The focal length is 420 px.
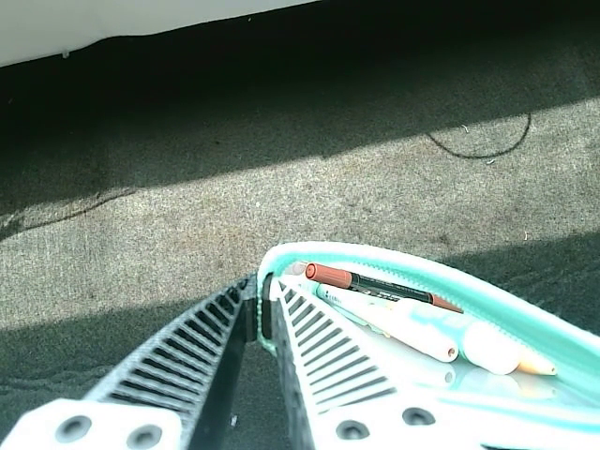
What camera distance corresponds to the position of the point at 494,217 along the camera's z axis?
0.226 meters

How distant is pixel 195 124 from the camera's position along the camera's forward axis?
245 mm

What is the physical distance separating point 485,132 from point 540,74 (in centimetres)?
4.4

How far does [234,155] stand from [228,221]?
38 mm

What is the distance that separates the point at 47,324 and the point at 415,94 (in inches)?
9.54

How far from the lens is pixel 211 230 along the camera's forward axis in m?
0.236

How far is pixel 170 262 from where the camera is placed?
23.6cm

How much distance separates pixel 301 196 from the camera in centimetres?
23.6

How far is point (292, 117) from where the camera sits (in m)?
0.242

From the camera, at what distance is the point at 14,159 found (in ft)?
0.824

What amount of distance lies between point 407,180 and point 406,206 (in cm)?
1.5

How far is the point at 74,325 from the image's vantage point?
0.235 metres

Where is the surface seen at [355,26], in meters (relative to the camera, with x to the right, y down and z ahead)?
(0.032, -0.117, 0.244)

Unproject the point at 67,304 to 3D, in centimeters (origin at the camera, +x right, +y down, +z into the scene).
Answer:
(-13.0, 4.1, 23.7)
